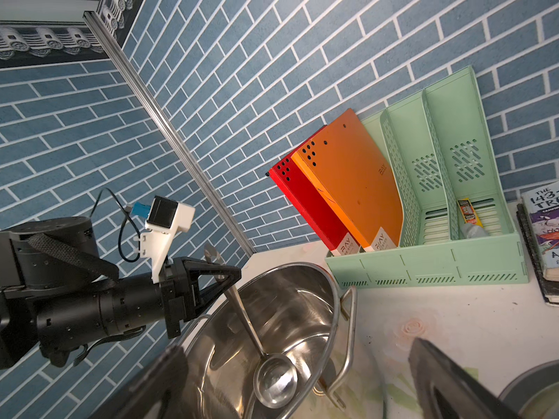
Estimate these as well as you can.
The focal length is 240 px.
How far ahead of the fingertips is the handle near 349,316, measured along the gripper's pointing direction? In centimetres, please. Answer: 12.5
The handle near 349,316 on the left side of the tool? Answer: Nope
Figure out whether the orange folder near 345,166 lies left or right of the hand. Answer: right
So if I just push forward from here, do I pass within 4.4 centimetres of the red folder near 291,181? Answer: Nope
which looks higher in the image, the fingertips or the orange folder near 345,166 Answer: The orange folder near 345,166
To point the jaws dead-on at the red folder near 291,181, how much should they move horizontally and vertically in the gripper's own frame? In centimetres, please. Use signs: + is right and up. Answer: [-0.3, -6.0]
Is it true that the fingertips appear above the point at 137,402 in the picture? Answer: Yep
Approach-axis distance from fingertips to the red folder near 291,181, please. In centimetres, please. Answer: 38.4
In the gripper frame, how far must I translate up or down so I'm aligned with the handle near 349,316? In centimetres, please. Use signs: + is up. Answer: -11.9
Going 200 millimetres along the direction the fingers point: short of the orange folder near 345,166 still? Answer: Yep
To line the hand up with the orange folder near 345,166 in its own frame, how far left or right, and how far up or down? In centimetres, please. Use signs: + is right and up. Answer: [10.2, -3.6]
